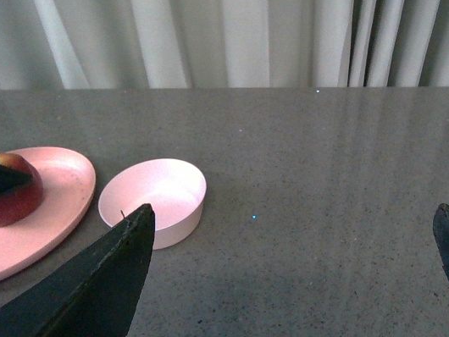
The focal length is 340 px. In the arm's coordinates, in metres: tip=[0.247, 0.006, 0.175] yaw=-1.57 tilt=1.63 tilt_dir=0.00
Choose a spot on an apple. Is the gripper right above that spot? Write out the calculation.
Apple: pixel (16, 201)
Going straight down, the gripper lands: below the image
Error right in the image ≈ -0.311 m
Error up in the image ≈ 0.240 m
Image right, in the arm's axes = (cos(yaw), sin(yaw)) = (cos(-1.57), sin(-1.57)) = (0.001, -1.000)
Image up, in the arm's axes = (-sin(yaw), cos(yaw)) = (1.000, 0.001)
Move = error right × image right + error up × image up = -0.311 × (0.001, -1.000) + 0.240 × (1.000, 0.001) = (0.240, 0.311) m
New position = tip + move = (0.247, 0.006) + (0.240, 0.311) = (0.487, 0.317) m
Distance to move = √(0.240² + 0.311²) = 0.393 m
Lined up (within 0.02 m)? 0.393 ≥ 0.02, so no
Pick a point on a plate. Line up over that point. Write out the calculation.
Plate: pixel (24, 241)
Going straight down, the gripper lands: below the image
Error right in the image ≈ -0.291 m
Error up in the image ≈ 0.207 m
Image right, in the arm's axes = (cos(yaw), sin(yaw)) = (cos(-1.57), sin(-1.57)) = (0.001, -1.000)
Image up, in the arm's axes = (-sin(yaw), cos(yaw)) = (1.000, 0.001)
Move = error right × image right + error up × image up = -0.291 × (0.001, -1.000) + 0.207 × (1.000, 0.001) = (0.207, 0.291) m
New position = tip + move = (0.247, 0.006) + (0.207, 0.291) = (0.454, 0.297) m
Distance to move = √(0.207² + 0.291²) = 0.357 m
Lined up already (within 0.02 m)? 0.357 ≥ 0.02, so no
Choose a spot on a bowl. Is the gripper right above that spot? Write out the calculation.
Bowl: pixel (170, 185)
Going straight down, the gripper lands: below the image
Error right in the image ≈ -0.142 m
Error up in the image ≈ 0.293 m
Image right, in the arm's axes = (cos(yaw), sin(yaw)) = (cos(-1.57), sin(-1.57)) = (0.001, -1.000)
Image up, in the arm's axes = (-sin(yaw), cos(yaw)) = (1.000, 0.001)
Move = error right × image right + error up × image up = -0.142 × (0.001, -1.000) + 0.293 × (1.000, 0.001) = (0.293, 0.142) m
New position = tip + move = (0.247, 0.006) + (0.293, 0.142) = (0.540, 0.148) m
Distance to move = √(0.293² + 0.142²) = 0.326 m
Lined up (within 0.02 m)? 0.326 ≥ 0.02, so no
